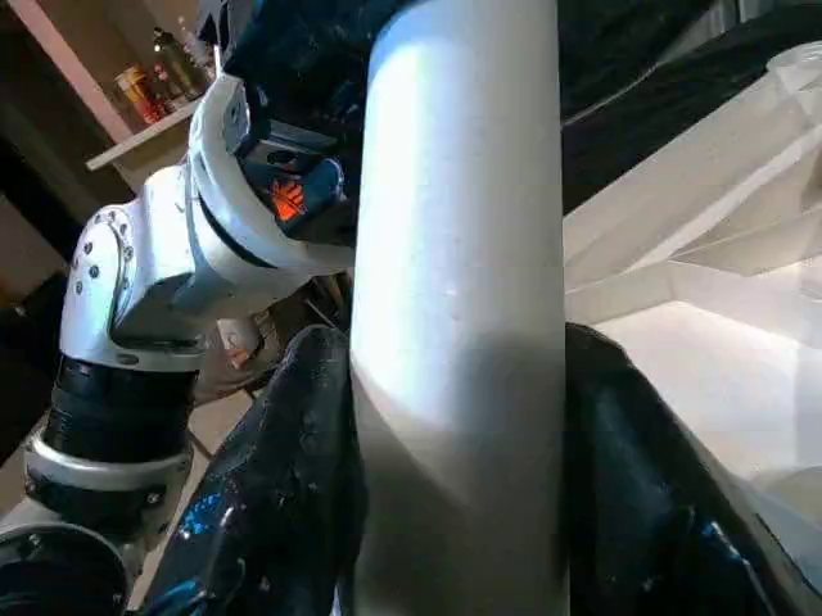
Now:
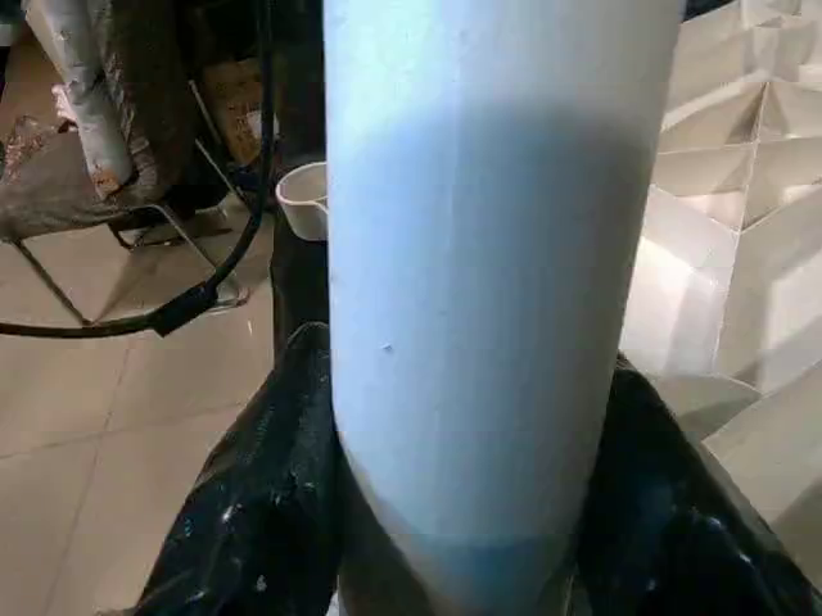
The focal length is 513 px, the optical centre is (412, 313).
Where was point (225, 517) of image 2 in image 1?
on the gripper
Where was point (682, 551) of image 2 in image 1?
on the gripper
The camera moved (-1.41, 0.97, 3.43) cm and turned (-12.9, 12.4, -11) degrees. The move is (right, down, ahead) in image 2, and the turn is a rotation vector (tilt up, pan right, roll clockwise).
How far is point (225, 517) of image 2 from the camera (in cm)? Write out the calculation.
In image 1: it moves with the camera, so can't triangulate
Estimated depth ≈ 5.9 cm
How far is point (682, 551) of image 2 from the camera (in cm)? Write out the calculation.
In image 1: it moves with the camera, so can't triangulate
Estimated depth ≈ 6.4 cm
